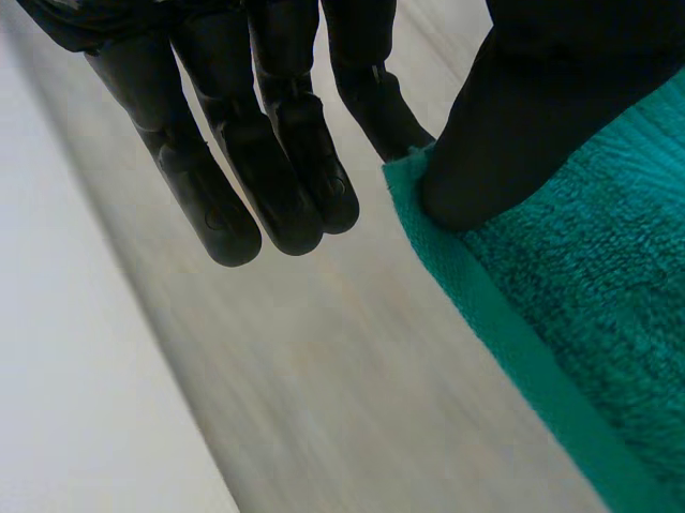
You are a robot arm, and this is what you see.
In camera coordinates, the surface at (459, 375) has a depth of 20.5in.
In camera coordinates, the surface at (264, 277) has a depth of 23.1in.
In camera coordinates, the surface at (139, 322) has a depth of 23.8in.
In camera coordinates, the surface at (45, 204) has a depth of 26.5in.
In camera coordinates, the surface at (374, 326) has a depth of 21.6in.
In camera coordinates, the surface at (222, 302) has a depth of 23.2in.
